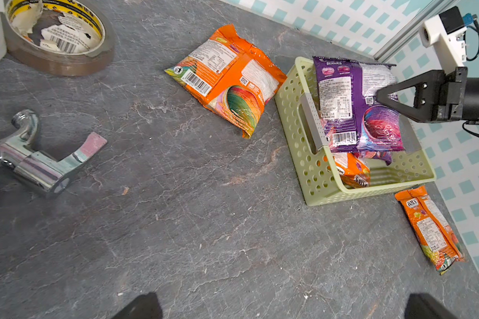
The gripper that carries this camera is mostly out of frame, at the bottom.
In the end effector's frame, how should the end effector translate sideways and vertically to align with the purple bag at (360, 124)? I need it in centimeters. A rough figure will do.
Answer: right: 13 cm; down: 4 cm
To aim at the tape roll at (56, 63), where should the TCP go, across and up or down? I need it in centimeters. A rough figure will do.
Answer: left: 22 cm; up: 6 cm
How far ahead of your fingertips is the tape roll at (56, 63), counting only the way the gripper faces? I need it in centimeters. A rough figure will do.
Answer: roughly 21 cm
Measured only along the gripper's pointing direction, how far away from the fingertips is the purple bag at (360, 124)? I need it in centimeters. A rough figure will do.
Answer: roughly 31 cm
